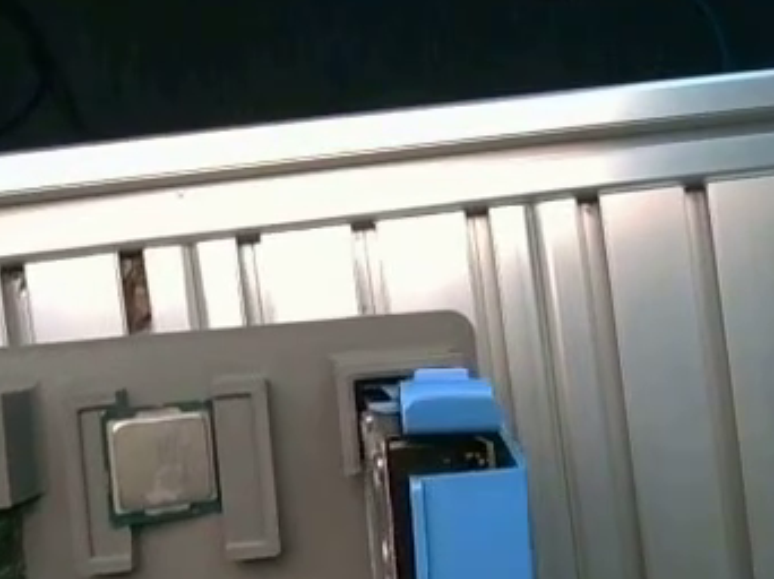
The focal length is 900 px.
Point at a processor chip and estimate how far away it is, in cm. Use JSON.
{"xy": [161, 446], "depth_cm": 28.9}
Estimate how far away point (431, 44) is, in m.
1.182
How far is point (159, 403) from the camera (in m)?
0.295
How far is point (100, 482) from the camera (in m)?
0.288
